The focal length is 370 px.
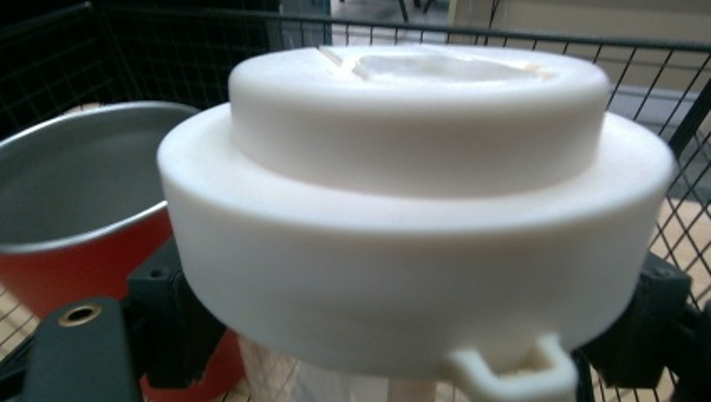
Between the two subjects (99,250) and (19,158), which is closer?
(99,250)

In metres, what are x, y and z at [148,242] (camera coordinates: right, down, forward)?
(-0.060, 0.012, 0.106)

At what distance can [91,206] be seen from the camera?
16.0 cm

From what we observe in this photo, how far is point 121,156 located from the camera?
0.162 m

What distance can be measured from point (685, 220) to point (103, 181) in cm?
41.1

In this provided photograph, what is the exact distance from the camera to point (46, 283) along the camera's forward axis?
0.099m

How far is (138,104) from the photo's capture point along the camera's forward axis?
156mm

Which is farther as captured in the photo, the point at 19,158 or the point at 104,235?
the point at 19,158

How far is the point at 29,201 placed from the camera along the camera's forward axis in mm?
140

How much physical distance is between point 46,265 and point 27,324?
0.673 ft

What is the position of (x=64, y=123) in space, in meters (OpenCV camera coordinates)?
(-0.117, -0.031, 0.146)

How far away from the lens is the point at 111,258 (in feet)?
0.331

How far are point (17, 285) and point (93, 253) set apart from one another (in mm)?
24

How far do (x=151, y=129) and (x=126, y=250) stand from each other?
78 millimetres

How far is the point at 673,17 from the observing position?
1067 mm

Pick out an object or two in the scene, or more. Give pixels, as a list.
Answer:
- black wire basket (669,126)
- wide white lid (411,208)

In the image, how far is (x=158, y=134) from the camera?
161 mm
